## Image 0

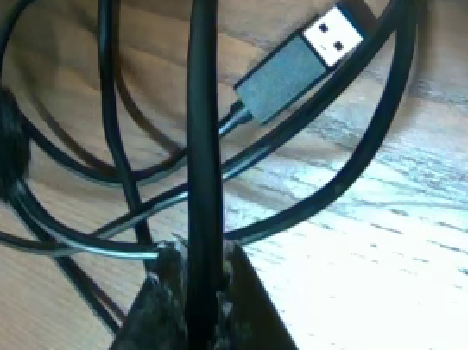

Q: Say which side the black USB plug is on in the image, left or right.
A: right
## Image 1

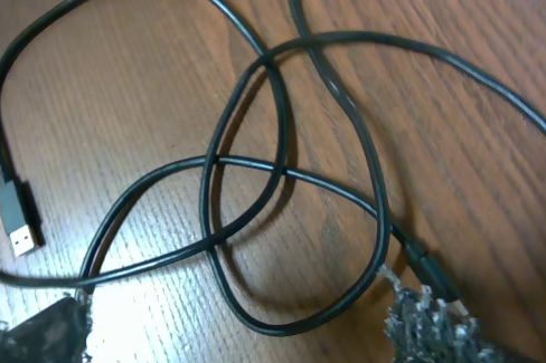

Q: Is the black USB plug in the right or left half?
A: left
